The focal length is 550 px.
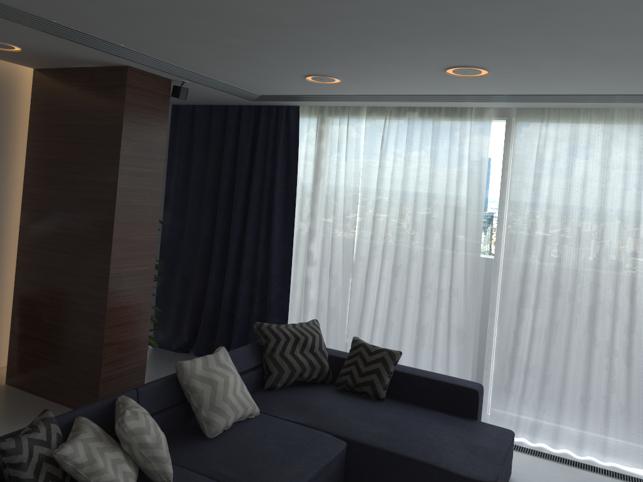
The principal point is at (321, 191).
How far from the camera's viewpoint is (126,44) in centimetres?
337

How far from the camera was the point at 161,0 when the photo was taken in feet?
8.14

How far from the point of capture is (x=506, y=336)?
435cm

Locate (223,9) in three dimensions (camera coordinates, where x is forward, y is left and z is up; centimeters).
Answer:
(252, 44, 83)

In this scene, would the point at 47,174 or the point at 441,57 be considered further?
the point at 47,174

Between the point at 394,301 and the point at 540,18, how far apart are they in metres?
3.02

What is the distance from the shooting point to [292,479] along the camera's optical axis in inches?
111

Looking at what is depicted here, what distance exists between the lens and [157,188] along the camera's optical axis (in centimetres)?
436

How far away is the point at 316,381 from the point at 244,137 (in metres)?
2.46

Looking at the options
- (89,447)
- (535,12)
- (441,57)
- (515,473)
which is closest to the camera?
(535,12)

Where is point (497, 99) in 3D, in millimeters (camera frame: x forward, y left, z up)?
(4039, -1278, 671)

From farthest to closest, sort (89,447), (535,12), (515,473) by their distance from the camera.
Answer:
(515,473) > (89,447) > (535,12)

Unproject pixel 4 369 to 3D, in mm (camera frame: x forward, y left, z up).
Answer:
(4571, 2611, -1466)

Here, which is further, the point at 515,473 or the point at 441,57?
the point at 515,473

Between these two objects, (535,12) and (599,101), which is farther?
(599,101)

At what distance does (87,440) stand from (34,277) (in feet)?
7.64

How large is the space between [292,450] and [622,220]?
2780mm

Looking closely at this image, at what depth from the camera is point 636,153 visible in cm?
398

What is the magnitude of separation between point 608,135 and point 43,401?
15.2ft

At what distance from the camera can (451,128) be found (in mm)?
4619

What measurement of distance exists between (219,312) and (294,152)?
181cm

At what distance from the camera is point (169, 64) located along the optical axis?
12.5ft

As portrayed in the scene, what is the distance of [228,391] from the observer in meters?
3.30
